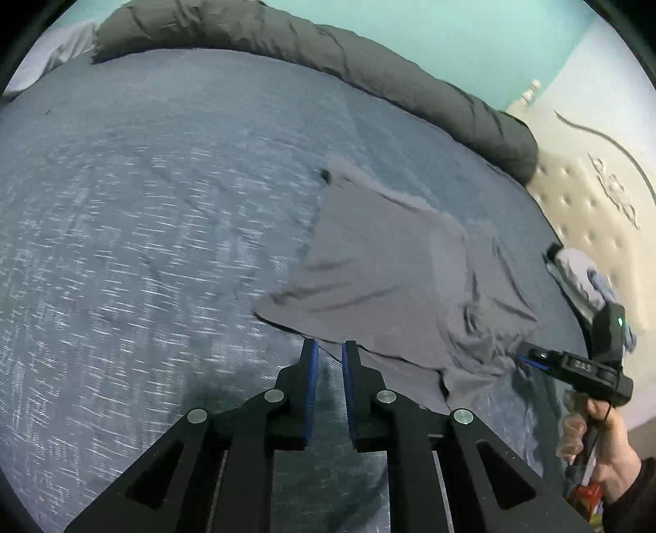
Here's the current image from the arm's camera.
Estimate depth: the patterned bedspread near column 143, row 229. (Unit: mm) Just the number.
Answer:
142
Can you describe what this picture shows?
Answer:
A robot-style gripper reaches over a bed with a blue-grey cover and a crumpled grey cloth on it, while a hand at the right holds another black gripper device near a cream tufted headboard.
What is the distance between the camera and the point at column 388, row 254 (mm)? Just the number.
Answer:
233
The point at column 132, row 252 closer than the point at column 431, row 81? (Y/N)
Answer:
Y
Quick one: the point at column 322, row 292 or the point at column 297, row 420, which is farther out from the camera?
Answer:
point at column 322, row 292
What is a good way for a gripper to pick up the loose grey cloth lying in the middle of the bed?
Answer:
Pinch an edge or corner and lift gently.
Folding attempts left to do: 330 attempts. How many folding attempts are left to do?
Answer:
330 attempts
